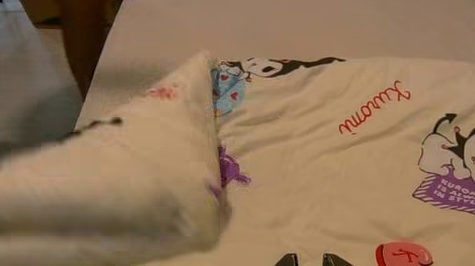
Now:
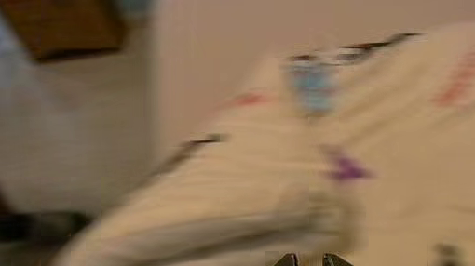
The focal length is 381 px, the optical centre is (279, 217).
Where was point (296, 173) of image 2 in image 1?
[157, 166]
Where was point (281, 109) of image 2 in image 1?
[182, 106]
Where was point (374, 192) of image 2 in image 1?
[247, 199]
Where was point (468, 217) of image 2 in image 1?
[322, 238]
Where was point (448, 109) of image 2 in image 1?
[348, 135]
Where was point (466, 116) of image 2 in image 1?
[361, 145]
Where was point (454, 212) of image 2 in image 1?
[312, 231]
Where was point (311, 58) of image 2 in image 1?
[240, 65]
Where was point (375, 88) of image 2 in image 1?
[288, 104]
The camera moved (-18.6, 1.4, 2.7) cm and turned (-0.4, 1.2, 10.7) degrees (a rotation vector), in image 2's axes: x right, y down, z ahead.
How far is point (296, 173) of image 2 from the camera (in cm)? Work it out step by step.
Match in image 1: (157, 166)
Lens distortion: small
Corrected for the turn = (157, 166) rotated by (0.4, -1.2, -10.7) degrees = (140, 187)
Disparity in x = 140 - 296 = -156 px
Pixels from centre = 140 - 279 = -139 px
Depth = (focal length * move right - pixels from centre * move ahead) / disparity = (381 * (-18.6) - (-139) * 2.7) / (-156) = (-7086.6 - (-375.3)) / (-156) = -6711.3 / (-156) = 43.0 cm
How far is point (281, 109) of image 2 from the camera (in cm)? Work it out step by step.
Match in image 1: (182, 106)
Lens distortion: small
Corrected for the turn = (182, 106) rotated by (0.4, -1.2, -10.7) degrees = (154, 123)
Disparity in x = 154 - 281 = -127 px
Pixels from centre = 154 - 279 = -125 px
Depth = (focal length * move right - pixels from centre * move ahead) / disparity = (381 * (-18.6) - (-125) * 2.7) / (-127) = (-7086.6 - (-337.5)) / (-127) = -6749.1 / (-127) = 53.1 cm
